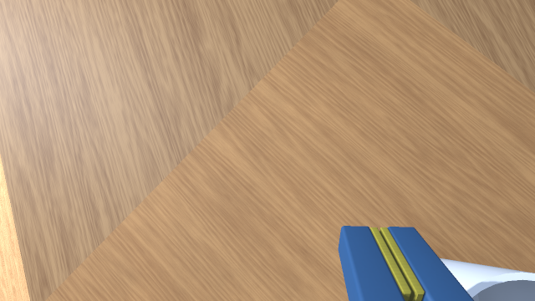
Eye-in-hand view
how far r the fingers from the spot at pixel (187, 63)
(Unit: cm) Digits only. 19.7
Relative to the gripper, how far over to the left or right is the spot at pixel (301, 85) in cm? left: 1.1
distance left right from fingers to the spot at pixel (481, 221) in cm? right: 10.8
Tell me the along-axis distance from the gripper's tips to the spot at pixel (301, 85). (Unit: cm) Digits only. 14.6
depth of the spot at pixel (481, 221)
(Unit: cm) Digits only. 19.5
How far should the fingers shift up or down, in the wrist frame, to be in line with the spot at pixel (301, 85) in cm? up: 2.3
